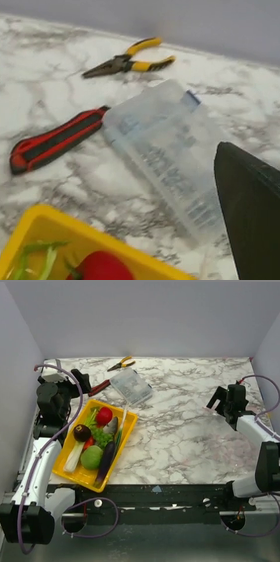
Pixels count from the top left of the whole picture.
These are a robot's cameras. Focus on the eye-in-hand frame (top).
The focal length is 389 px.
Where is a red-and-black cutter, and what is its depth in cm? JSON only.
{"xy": [58, 142], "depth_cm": 48.4}
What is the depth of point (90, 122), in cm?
51.4
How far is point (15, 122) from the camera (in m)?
0.501
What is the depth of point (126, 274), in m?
0.361
